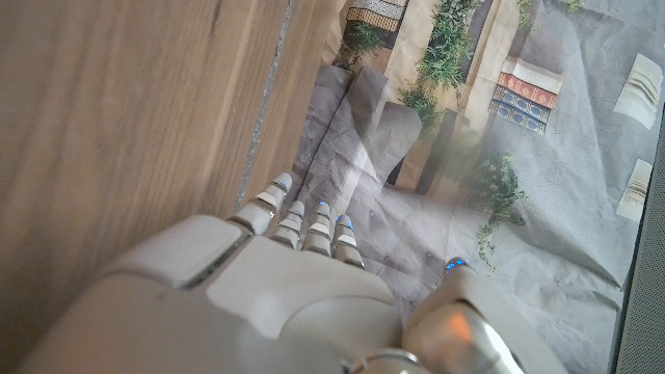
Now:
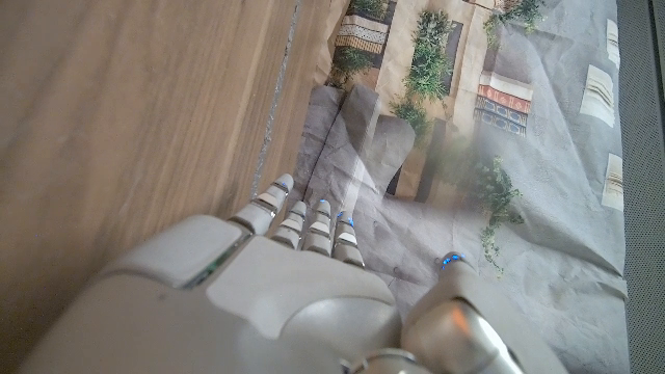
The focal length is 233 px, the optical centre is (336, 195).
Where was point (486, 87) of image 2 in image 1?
[509, 76]
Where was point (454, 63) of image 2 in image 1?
[476, 46]
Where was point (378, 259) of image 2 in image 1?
[371, 247]
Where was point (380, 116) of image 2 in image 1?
[387, 104]
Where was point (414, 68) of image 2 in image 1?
[429, 49]
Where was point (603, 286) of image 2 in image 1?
[597, 295]
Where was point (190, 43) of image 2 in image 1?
[149, 98]
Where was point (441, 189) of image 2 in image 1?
[442, 184]
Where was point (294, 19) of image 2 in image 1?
[288, 12]
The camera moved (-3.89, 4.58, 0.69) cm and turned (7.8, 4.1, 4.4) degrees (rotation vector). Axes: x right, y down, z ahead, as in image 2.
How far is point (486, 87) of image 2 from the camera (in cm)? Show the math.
Match in image 1: (509, 76)
Lens distortion: small, but non-square pixels can throw off triangulation
Depth by eye: about 58.5 cm
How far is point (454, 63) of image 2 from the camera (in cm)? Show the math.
Match in image 1: (476, 46)
Lens distortion: small, but non-square pixels can throw off triangulation
Depth by eye: about 59.5 cm
